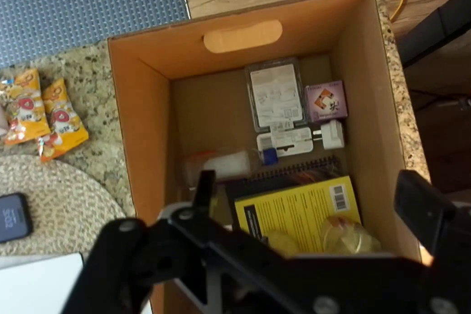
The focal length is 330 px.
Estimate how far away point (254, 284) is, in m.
0.08
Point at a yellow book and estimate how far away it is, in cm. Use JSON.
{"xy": [289, 211], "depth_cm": 59.0}
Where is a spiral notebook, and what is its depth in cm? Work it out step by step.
Location: (318, 170)
Edge pixels: (228, 203), (340, 169)
Size in the image = sqrt((340 - 228)^2 + (203 - 169)^2) = 117 px
Actual size: about 21.8 cm
Distance = focal length * actual size / size in the image = 330 * 21.8 / 117 = 61.5 cm
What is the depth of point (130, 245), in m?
0.10
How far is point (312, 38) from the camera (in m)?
0.52
